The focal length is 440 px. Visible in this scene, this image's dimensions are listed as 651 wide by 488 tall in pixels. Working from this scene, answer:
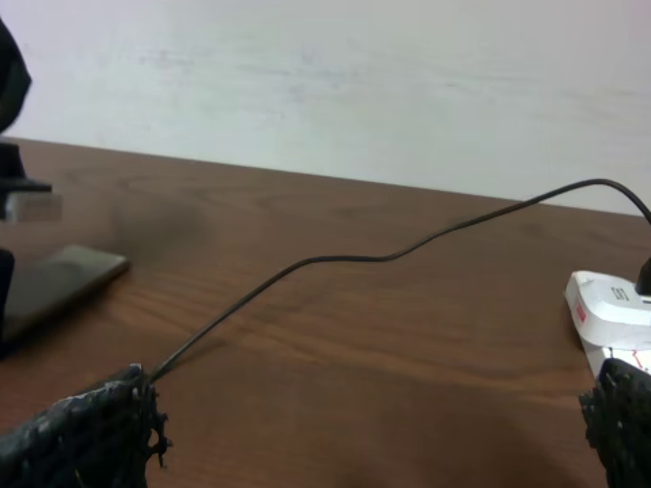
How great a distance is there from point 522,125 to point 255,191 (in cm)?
34.9

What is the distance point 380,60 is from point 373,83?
0.029m

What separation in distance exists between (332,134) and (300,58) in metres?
0.104

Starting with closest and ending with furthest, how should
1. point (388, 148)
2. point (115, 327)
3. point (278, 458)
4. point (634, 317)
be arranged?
1. point (278, 458)
2. point (634, 317)
3. point (115, 327)
4. point (388, 148)

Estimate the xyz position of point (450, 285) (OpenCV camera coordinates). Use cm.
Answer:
(11.8, 3.9, 40.5)

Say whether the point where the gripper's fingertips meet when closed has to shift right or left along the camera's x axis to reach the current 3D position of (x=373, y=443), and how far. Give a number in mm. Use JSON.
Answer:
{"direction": "right", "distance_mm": 22}

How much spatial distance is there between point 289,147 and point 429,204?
21.4 cm

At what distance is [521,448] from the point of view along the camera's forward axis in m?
0.262

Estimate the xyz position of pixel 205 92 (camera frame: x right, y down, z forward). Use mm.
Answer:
(-164, -209, 622)

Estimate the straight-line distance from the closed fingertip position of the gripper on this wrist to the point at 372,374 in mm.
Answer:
231

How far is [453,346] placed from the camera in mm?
338

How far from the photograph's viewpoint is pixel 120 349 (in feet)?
1.137

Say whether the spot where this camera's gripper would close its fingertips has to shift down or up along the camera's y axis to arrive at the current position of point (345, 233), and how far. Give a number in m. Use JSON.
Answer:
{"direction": "up", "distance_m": 0.046}

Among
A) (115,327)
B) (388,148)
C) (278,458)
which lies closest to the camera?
(278,458)

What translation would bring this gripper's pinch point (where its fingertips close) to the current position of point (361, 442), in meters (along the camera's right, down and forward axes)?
(0.015, 0.088, 0.177)

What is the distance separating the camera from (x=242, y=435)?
27.9cm

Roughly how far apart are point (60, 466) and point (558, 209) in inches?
22.84

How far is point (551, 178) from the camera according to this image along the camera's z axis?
0.549m

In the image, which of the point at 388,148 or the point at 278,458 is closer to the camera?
the point at 278,458

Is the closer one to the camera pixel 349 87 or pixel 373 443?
pixel 373 443

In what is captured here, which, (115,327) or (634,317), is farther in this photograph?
(115,327)

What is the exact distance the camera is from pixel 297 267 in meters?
0.434

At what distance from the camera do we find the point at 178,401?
0.302 m

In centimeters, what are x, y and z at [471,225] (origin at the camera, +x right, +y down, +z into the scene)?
(17.1, -2.1, 50.3)

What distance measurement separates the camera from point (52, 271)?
1.393 feet

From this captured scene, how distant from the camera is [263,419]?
288mm

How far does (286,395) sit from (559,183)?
1.479 feet
